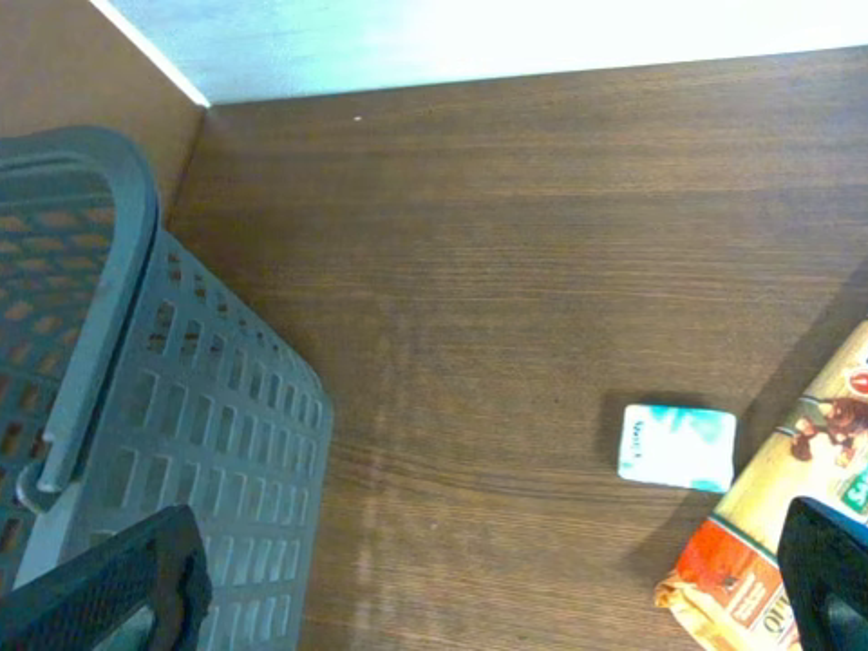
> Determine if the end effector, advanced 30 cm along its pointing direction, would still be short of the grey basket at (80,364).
No
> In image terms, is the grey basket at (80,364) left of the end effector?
Yes
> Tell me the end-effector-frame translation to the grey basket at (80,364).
Left 16.6 cm, down 4.4 cm and forward 13.1 cm
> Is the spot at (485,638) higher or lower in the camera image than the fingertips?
Lower
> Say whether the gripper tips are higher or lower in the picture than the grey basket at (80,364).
Lower
